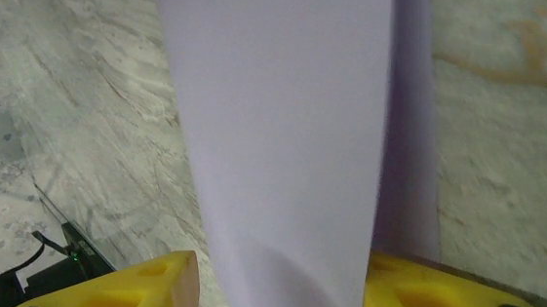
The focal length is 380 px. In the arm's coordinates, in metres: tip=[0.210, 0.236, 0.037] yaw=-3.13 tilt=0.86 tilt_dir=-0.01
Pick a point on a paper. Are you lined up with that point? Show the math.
Paper: at (283, 83)
Spot straight below the gripper: (326, 227)
Gap right in the picture: about -0.017 m
Gap up in the picture: about 0.038 m
Picture right, in the arm's axes = (cos(yaw), sin(yaw)) = (cos(-3.13), sin(-3.13)) = (-1.000, -0.012)
Picture up, in the arm's axes = (-sin(yaw), cos(yaw)) = (0.012, -1.000)
Move = gap right * picture right + gap up * picture up = -0.017 * (-1.000, -0.012) + 0.038 * (0.012, -1.000) = (0.017, -0.038) m
Target = tip + move = (0.210, 0.236) + (0.017, -0.038) = (0.227, 0.198) m
Length of the move = sqrt(0.017^2 + (-0.038)^2) = 0.042 m
Lined up (within 0.02 m)? 0.042 >= 0.02, so no
